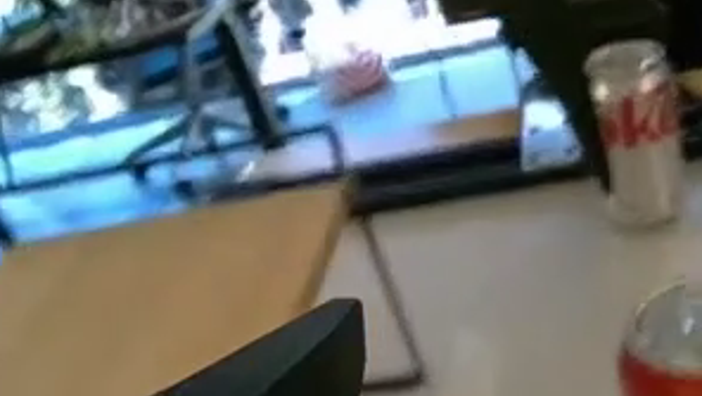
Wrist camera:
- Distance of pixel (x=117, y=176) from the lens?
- 3.35 m or so.
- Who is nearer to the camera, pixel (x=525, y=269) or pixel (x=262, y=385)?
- pixel (x=262, y=385)
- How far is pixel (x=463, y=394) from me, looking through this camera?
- 0.45 m, roughly.
